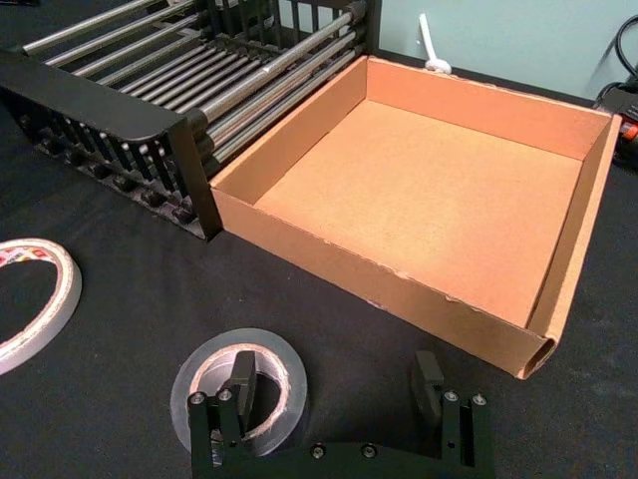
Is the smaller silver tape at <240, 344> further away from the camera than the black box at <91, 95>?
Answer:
No.
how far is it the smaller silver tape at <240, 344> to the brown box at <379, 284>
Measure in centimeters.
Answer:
7.7
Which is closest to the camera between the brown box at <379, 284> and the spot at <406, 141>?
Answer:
brown box at <379, 284>
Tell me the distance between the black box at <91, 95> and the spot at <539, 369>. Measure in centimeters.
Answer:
28.7
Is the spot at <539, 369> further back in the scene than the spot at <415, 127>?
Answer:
No.
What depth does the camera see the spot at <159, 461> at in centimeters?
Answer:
17.5
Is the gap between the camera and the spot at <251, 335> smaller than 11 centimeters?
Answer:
No.
